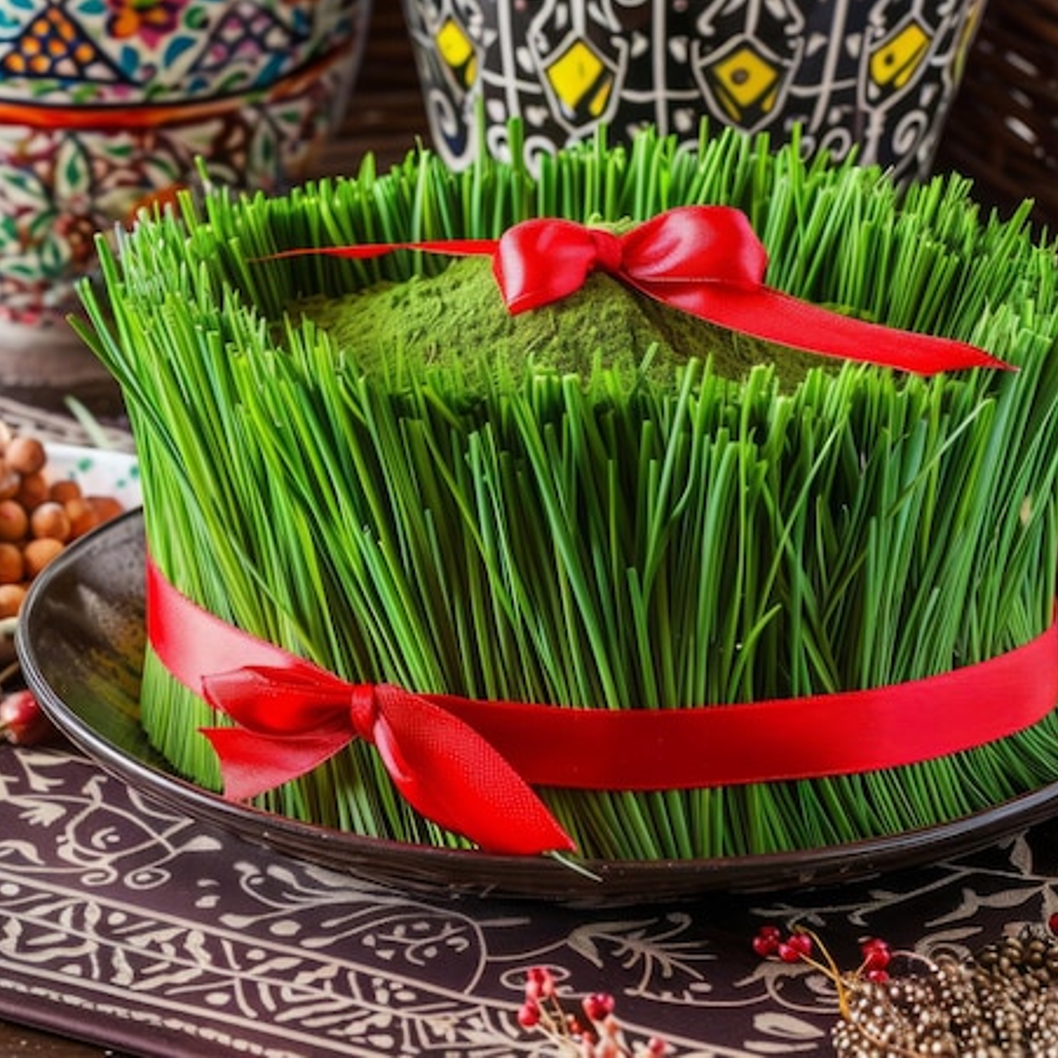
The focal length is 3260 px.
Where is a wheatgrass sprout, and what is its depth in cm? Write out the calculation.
Position in the image: (606, 479)
Edge pixels: (134, 430), (1056, 521)
Size in pixels = √((1056 - 134)² + (521 - 430)²) = 926 px
True size ≈ 17.8 cm
Depth = focal length × true size / size in pixels = 3260 × 17.8 / 926 = 62.7 cm
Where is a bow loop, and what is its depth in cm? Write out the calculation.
Position in the image: (397, 733)
Edge pixels: (200, 681), (571, 841)
Size in pixels = √((571 - 200)² + (841 - 681)²) = 404 px
True size ≈ 7.7 cm
Depth = focal length × true size / size in pixels = 3260 × 7.7 / 404 = 62.1 cm
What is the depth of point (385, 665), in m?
0.633
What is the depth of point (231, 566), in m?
0.648
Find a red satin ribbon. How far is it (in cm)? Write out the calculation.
Position in the image: (564, 742)
Edge pixels: (170, 672), (1035, 721)
Size in pixels = √((1035 - 170)² + (721 - 672)²) = 866 px
True size ≈ 16.6 cm
Depth = focal length × true size / size in pixels = 3260 × 16.6 / 866 = 62.5 cm
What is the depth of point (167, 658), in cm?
67.9
